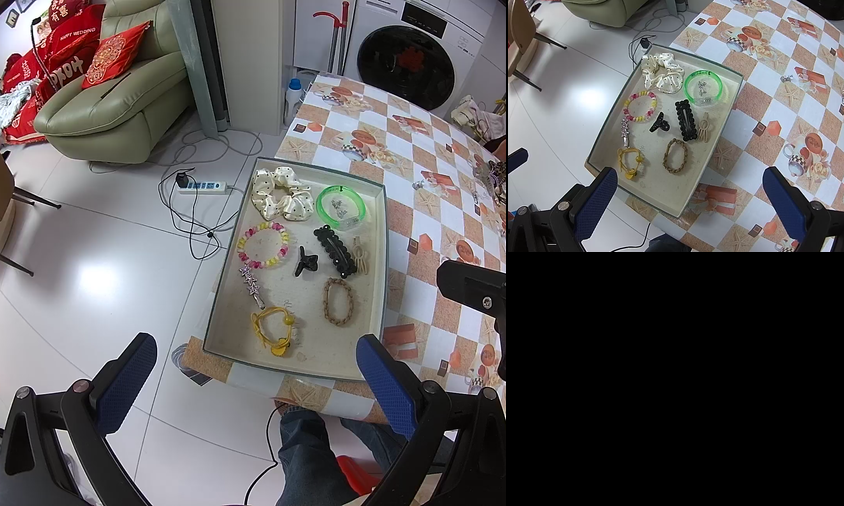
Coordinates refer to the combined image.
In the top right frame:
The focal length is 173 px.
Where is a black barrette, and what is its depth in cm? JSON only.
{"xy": [685, 120], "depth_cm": 32.5}
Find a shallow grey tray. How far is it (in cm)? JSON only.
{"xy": [721, 123], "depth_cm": 33.0}
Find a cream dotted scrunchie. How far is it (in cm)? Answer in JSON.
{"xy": [661, 72], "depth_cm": 35.6}
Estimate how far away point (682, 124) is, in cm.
32.3
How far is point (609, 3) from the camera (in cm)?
74.8
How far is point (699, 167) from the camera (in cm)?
31.2
